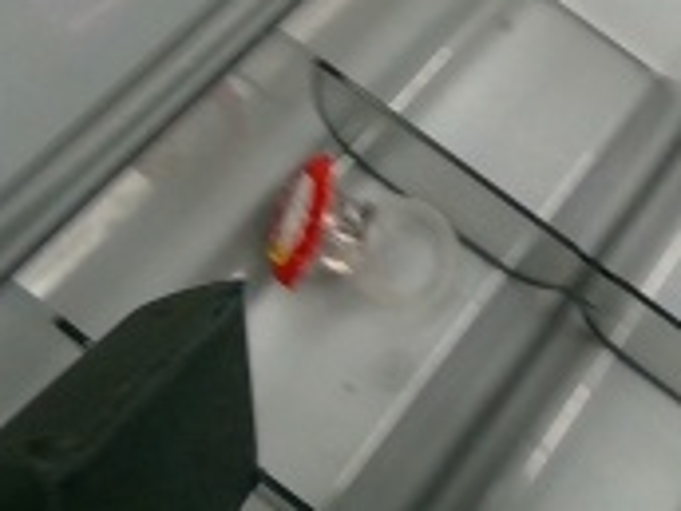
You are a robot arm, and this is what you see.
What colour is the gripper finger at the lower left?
The gripper finger is a very dark, blackish green.
How far would I have to move to get from the spot at (65, 37) to the spot near (540, 247) in a straight line?
approx 0.100 m
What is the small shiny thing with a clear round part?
It looks like a small item with a clear round part, a silvery middle and a bright end, but it's too blurry to name for sure.
Between the spot at (69, 219) and the spot at (429, 445), which is nearer the lens?
That's the spot at (69, 219).
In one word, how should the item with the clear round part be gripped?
Gently
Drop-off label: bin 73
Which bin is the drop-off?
The drop-off is bin 73.
For this image, is the spot near (540, 247) less than 0.08 m away from the camera? (yes/no)
no
What's the spatial distance between the spot at (552, 314) and the spot at (69, 219)?
Estimated: 0.086 m.
